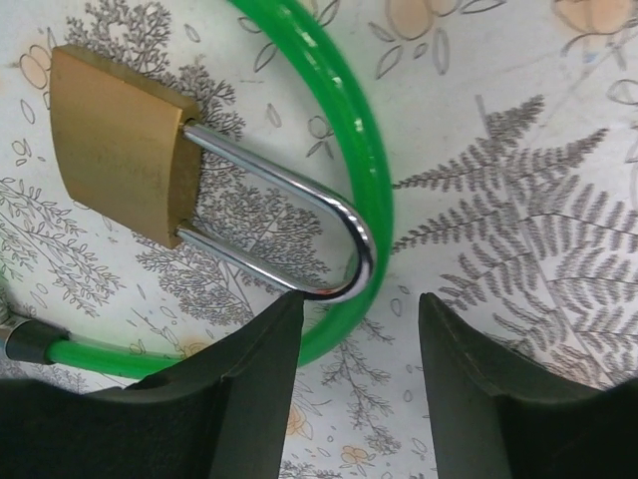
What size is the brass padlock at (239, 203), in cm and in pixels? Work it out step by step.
Real size ≈ 11.4 cm
Endpoints: (51, 109), (373, 270)
Apparent size = √((373 − 51)² + (270 − 109)²) = 360 px
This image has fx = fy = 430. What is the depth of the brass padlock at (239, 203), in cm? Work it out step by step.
Distance = focal length × real size / apparent size = 430 × 11.4 / 360 = 13.6 cm
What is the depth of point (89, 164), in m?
0.141
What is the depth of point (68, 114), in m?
0.133
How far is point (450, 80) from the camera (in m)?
0.116
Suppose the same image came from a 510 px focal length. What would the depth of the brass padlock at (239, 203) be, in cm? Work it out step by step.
Distance = focal length × real size / apparent size = 510 × 11.4 / 360 = 16.1 cm
